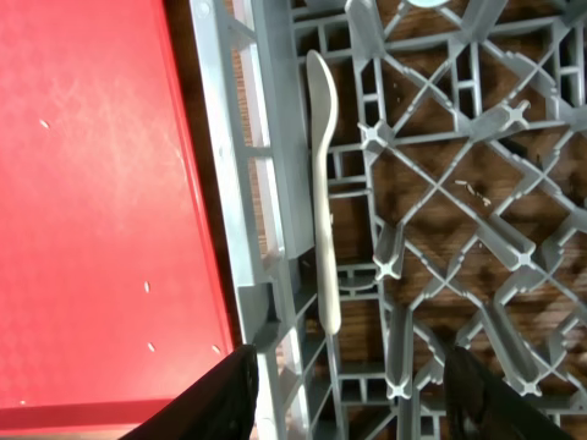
[request] How far does the arm still need to advance before the fingertips are even with the rack @ (515, 245)? Tell me briefly.
[reply] Close to 6.6cm.
[request] Is the rack @ (515, 245) located on the left relative to the gripper in this image? Yes or no?
[reply] No.
